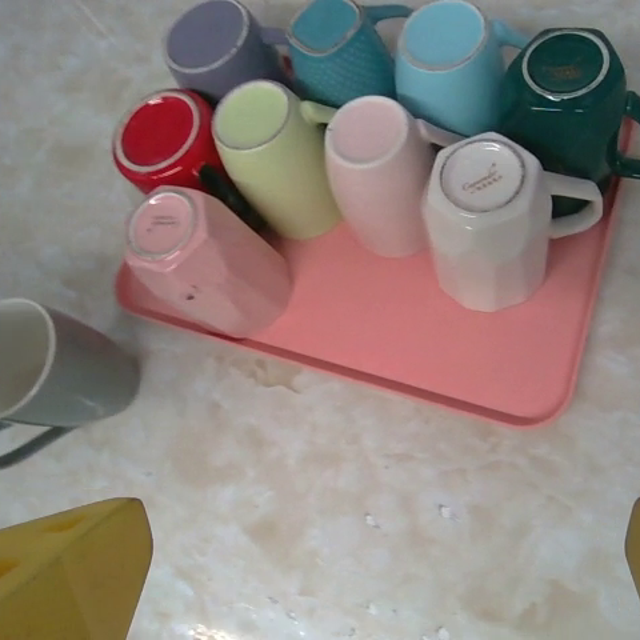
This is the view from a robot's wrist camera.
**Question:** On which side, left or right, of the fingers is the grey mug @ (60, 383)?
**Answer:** left

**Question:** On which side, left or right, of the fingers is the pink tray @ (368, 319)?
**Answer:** left

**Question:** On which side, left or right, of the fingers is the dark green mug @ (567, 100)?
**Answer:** right

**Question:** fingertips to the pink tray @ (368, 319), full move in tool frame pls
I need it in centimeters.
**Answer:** Move 1.2 centimeters to the left, 9.6 centimeters down and 29.0 centimeters forward.

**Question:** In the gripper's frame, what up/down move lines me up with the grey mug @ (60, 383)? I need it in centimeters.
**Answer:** For the arm to point straight at the grey mug @ (60, 383), its up/down shift in the tool frame is 10.9 centimeters down.

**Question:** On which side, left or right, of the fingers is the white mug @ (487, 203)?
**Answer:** right

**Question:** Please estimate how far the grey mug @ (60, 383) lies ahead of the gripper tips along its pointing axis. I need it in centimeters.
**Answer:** 22.2 centimeters in the pointing direction.

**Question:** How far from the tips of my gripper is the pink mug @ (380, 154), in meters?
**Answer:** 0.260 meters in a straight line.

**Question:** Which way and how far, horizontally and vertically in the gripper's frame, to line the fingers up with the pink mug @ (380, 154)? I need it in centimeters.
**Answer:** The alignment correction needed for the pink mug @ (380, 154) in gripper coordinates is 0.3 centimeters to the left and 2.8 centimeters up.

